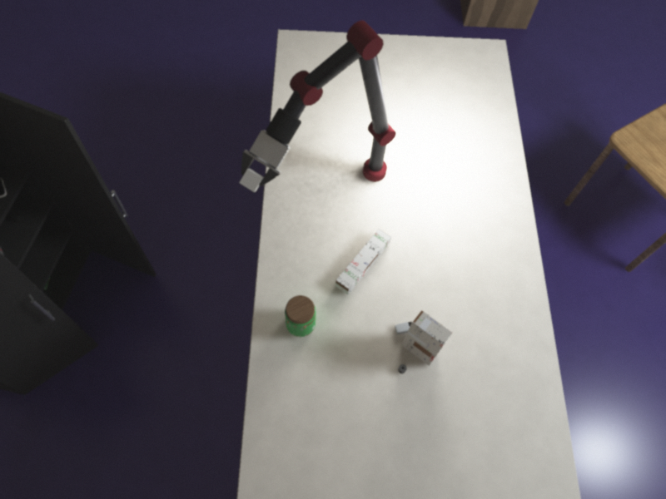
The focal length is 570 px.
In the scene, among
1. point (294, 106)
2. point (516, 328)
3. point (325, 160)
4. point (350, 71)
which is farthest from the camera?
point (350, 71)

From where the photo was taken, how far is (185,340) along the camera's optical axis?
2196mm

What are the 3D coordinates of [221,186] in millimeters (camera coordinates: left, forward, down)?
(491, 2520, -277)

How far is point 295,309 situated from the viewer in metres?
1.406

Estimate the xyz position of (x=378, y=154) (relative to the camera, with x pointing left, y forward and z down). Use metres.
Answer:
(-0.128, 1.617, -0.270)

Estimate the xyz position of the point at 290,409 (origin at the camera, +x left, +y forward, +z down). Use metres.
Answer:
(0.103, 1.404, 0.394)

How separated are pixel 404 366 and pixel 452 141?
29.72 inches

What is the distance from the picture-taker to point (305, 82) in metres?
1.300

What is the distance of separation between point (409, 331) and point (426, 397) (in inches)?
7.29

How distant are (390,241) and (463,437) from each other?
0.554 metres

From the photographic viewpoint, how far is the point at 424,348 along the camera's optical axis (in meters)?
1.405

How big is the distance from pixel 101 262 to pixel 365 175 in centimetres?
124.6

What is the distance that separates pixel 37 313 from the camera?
1.767 m

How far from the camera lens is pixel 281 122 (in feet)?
4.315

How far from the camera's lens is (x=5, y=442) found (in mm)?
2002

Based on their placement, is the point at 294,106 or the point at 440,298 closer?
the point at 294,106

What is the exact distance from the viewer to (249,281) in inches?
91.29

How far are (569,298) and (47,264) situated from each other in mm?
2037

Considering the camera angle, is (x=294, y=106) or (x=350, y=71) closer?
(x=294, y=106)

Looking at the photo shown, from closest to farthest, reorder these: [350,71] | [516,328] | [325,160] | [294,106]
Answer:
[294,106]
[516,328]
[325,160]
[350,71]

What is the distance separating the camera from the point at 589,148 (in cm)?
270.0

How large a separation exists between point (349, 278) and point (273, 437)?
0.446 metres
